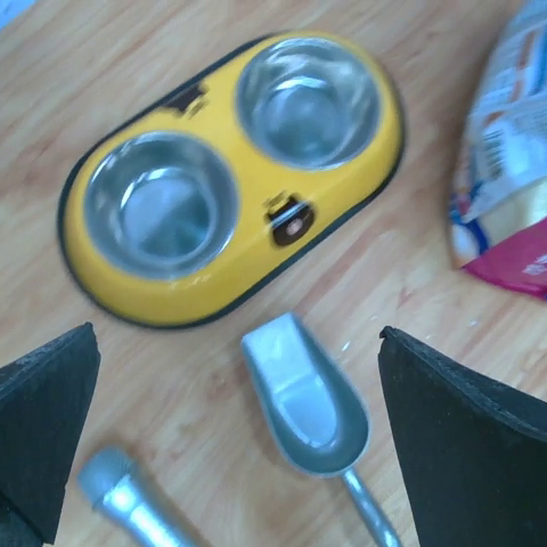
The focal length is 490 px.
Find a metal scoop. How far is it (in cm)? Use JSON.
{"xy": [316, 413], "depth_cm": 43.2}
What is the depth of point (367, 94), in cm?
47.6
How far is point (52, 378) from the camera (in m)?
0.11
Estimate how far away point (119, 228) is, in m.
0.45
